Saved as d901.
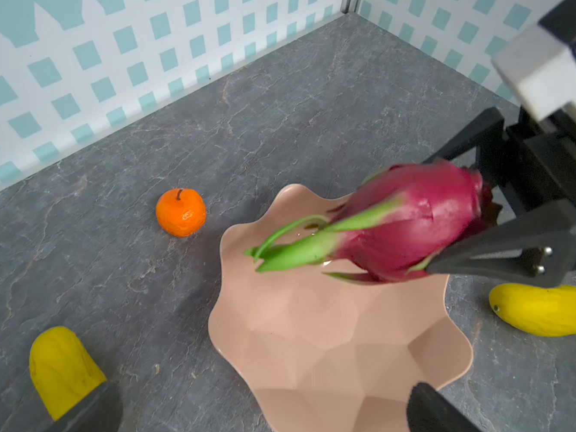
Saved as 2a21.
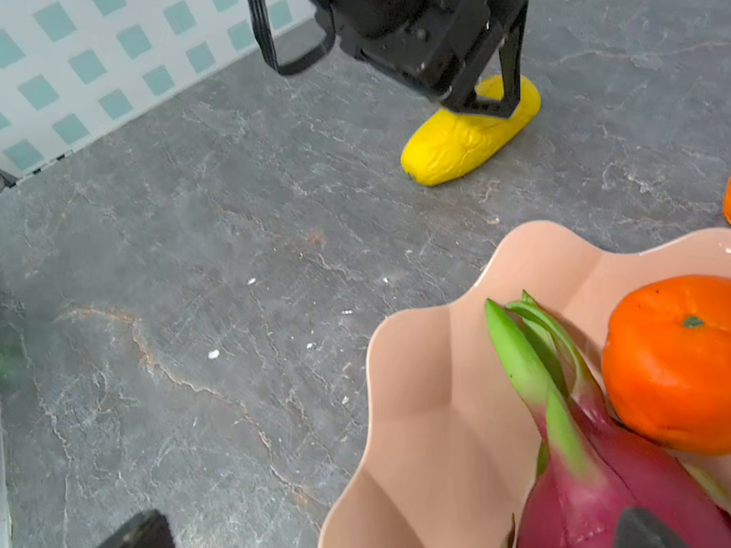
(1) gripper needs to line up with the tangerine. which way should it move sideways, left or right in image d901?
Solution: left
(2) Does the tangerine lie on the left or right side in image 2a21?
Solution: right
